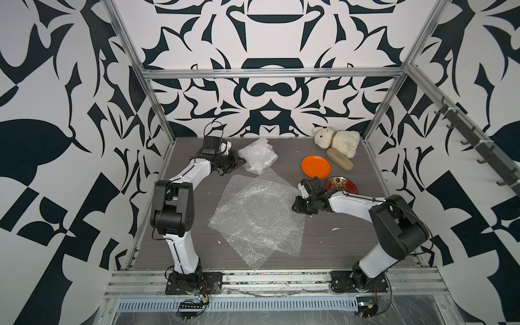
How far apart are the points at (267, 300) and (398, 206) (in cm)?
54.7
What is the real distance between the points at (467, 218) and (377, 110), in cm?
64.9
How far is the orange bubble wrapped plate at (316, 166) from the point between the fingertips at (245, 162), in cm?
39.1
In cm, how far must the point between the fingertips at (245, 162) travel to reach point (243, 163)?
2.6
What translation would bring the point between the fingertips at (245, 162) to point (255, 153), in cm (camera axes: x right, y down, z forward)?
4.4, -3.8, -1.4
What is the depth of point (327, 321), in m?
0.690
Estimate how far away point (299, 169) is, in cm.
108.0
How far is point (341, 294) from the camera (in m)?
0.734
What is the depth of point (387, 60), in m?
0.923
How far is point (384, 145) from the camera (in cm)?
111.4
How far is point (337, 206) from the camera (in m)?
0.649
